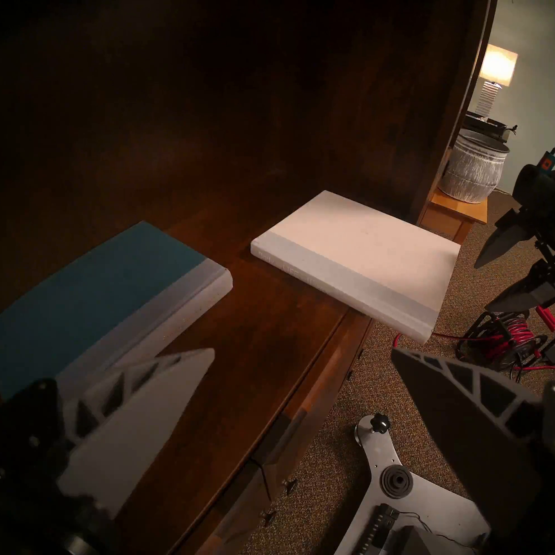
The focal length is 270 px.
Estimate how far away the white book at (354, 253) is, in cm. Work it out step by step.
True span ≈ 23.5 cm
Edge pixels: (282, 220), (444, 295)
Apparent span = √((444 − 282)² + (295 − 220)²) = 179 px
Depth = focal length × true span ÷ apparent span = 270 × 23.5 ÷ 179 = 35.4 cm
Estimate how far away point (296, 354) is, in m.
0.266
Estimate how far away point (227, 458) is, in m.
0.196
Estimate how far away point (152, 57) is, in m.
0.248
